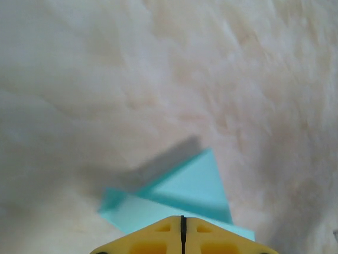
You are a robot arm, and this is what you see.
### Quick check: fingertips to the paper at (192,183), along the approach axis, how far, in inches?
2.3 in

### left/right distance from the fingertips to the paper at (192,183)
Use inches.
Right by 0.2 in

